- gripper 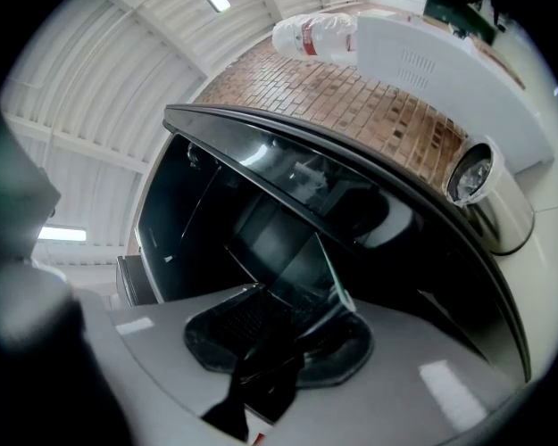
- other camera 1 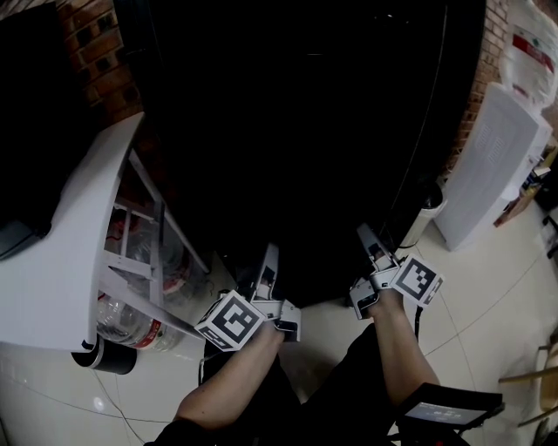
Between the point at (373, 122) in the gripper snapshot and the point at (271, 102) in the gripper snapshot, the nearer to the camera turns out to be the point at (373, 122) in the gripper snapshot.
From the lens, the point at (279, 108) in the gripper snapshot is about 62.2 centimetres away.
